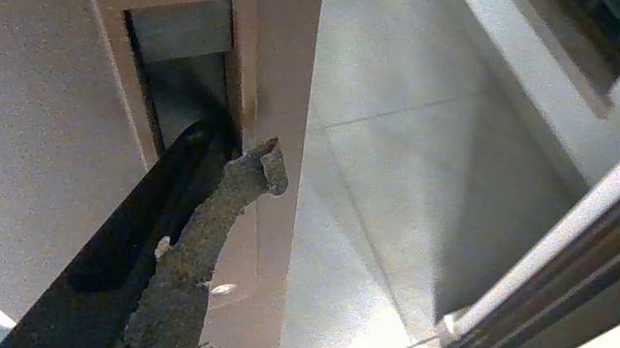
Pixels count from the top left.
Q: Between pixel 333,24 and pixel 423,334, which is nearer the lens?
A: pixel 423,334
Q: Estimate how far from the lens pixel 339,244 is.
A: 123cm
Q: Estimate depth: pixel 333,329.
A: 116cm
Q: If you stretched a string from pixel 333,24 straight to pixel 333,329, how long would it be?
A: 84cm
